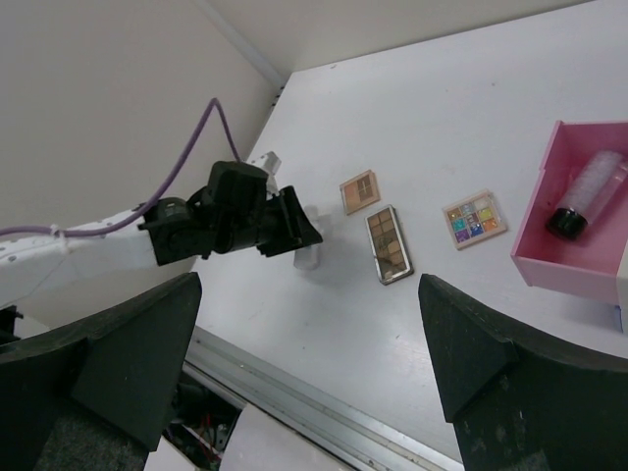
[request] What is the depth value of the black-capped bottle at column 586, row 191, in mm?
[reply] Estimated at 362 mm.
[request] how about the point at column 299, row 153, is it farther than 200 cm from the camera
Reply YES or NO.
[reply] NO
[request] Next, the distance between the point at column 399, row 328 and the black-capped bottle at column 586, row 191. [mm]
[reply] Around 282 mm.
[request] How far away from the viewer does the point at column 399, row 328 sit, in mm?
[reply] 534 mm or so.
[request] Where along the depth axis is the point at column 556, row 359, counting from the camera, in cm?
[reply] 6.8 cm.
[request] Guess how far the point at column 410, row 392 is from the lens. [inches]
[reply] Roughly 19.2 in from the viewpoint.
